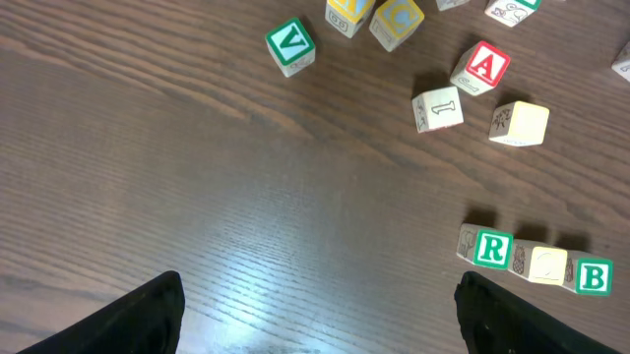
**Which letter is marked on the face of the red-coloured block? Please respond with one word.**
A

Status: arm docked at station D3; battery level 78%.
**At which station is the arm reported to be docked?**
Station D3

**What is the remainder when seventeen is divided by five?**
The remainder is two.

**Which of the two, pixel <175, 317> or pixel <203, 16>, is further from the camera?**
Pixel <203, 16>

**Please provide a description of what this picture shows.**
The picture shows several small lettered and numbered blocks scattered on a brown wooden surface, with two dark gripper fingers visible at the lower edge.

